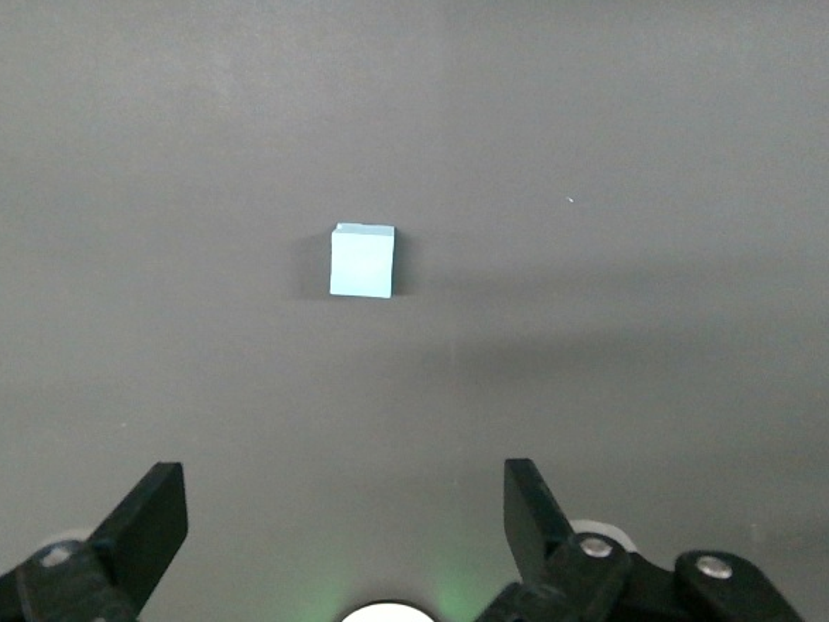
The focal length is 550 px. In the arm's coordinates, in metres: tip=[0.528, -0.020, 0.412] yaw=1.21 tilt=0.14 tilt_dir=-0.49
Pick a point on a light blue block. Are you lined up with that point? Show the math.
Light blue block: pixel (363, 246)
Going straight down, the gripper lands at: (377, 266)
Offset right in the image ≈ -0.013 m
Offset up in the image ≈ 0.020 m
Image right, in the arm's axes = (cos(yaw), sin(yaw)) = (cos(1.21), sin(1.21)) = (0.353, 0.936)
Image up, in the arm's axes = (-sin(yaw), cos(yaw)) = (-0.936, 0.353)
Move = offset right × image right + offset up × image up = -0.013 × (0.353, 0.936) + 0.020 × (-0.936, 0.353) = (-0.023, -0.005) m
New position = tip + move = (0.528, -0.020) + (-0.023, -0.005) = (0.505, -0.025) m
Distance to move = √((-0.023)² + (-0.005)²) = 0.024 m
Lined up (within 0.02 m)? 0.024 ≥ 0.02, so no
